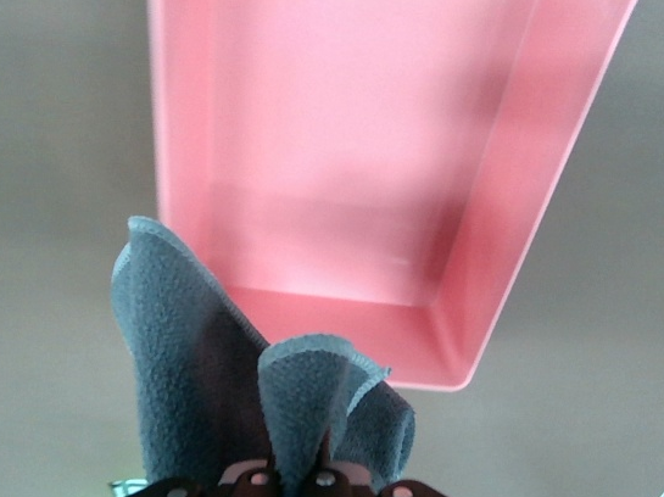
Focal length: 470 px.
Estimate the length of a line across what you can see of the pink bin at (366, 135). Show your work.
Real size ≈ 24.6 cm
Edges: (157, 183), (554, 183)
Apparent size = 554 − 157 = 397 px
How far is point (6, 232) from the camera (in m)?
0.408
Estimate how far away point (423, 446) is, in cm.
58.7
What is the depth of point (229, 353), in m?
0.170
